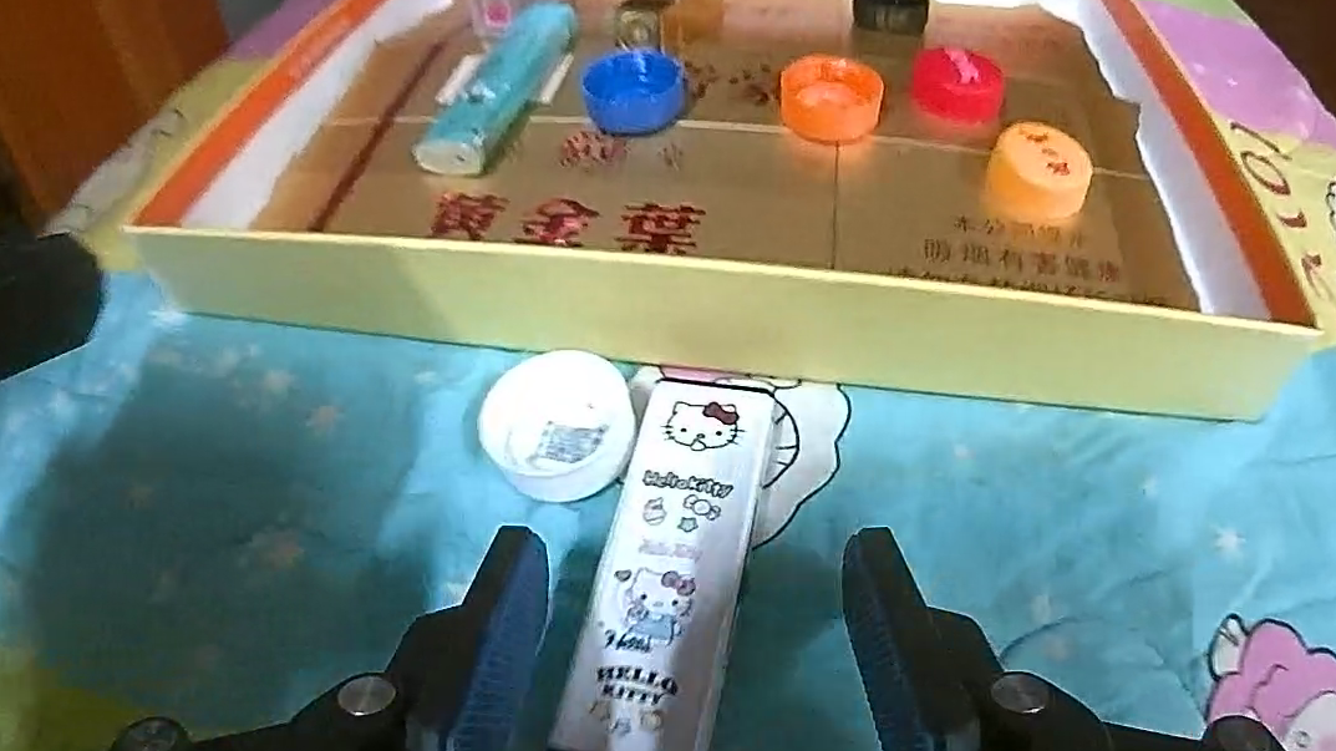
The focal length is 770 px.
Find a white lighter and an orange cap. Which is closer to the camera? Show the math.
White lighter: pixel (641, 693), depth: about 11.4 cm
Orange cap: pixel (1036, 176), depth: about 19.4 cm
Compare the depths: 11.4 < 19.4
Closer to the camera: white lighter
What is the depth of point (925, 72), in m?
0.226
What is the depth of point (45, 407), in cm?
16.4
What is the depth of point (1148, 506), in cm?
14.2
